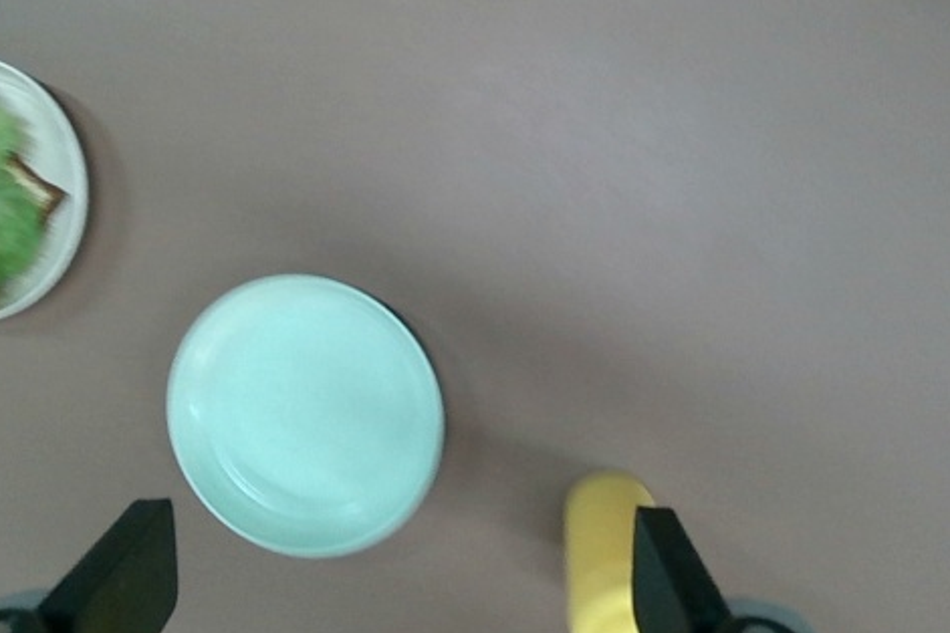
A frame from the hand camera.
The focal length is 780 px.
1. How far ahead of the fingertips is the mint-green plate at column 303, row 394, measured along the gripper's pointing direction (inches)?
15.4in
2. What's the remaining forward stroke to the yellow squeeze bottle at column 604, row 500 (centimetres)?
31.7cm
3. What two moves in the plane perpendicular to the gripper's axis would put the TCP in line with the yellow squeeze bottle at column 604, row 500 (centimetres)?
right by 10.4cm, then down by 14.3cm
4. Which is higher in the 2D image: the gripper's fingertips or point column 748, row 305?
point column 748, row 305
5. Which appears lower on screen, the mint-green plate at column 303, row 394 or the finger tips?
the finger tips
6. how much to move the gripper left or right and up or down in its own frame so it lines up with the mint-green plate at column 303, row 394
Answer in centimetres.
left by 10.0cm, then down by 9.6cm
